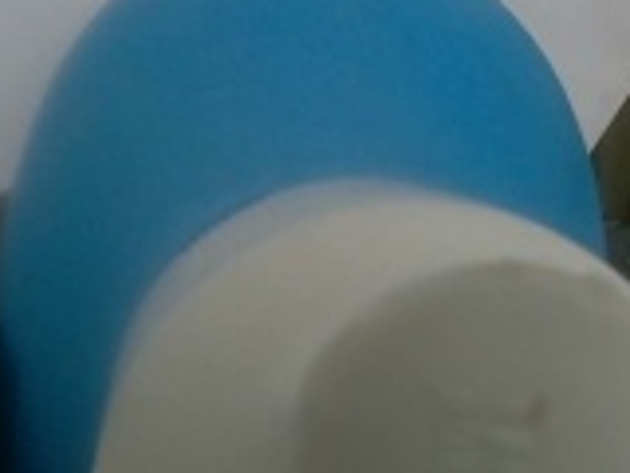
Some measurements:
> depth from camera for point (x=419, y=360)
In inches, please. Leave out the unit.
2.2
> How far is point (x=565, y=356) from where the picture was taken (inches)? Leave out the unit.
2.3
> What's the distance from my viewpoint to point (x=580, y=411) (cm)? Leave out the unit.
6.0
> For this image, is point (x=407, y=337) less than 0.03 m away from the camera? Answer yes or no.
no
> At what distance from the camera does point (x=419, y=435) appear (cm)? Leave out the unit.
5.7
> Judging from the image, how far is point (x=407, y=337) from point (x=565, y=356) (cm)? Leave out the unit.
1.1
